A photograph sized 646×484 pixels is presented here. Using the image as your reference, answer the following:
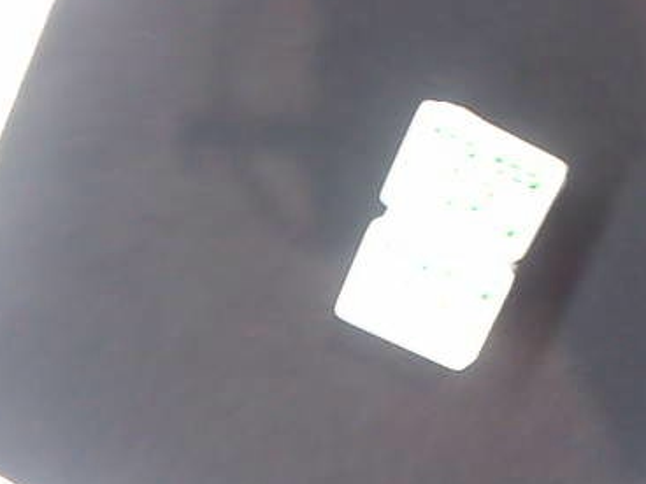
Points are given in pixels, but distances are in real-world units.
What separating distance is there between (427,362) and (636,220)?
0.294 ft

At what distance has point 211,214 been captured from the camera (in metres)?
0.300

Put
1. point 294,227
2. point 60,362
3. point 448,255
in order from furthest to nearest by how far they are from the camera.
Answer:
point 60,362 → point 294,227 → point 448,255

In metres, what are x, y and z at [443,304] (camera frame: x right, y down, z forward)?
(0.037, 0.019, 0.240)

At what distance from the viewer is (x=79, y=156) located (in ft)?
1.014

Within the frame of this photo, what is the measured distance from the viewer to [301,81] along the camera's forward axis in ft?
0.944

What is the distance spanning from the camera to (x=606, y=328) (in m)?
0.273

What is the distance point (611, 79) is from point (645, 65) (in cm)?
1.2

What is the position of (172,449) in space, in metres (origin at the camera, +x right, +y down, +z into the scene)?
(-0.058, 0.080, 0.312)

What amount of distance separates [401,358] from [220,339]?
0.068 meters

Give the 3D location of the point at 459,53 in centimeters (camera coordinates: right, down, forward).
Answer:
(4.6, -6.4, 27.5)

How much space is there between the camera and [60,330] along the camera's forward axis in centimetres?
31.7

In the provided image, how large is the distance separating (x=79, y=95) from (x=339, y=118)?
0.095 metres

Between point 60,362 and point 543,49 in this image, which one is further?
point 60,362

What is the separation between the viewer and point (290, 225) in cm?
29.4

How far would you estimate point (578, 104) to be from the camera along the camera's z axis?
268mm

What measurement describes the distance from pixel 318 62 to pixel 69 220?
11.0 cm

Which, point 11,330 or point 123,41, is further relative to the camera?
point 11,330

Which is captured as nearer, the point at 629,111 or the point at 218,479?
the point at 629,111

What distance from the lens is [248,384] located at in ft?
0.994

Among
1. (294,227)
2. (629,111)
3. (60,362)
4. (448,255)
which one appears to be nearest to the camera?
(448,255)

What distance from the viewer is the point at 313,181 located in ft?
0.952

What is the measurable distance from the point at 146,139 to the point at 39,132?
0.133 ft
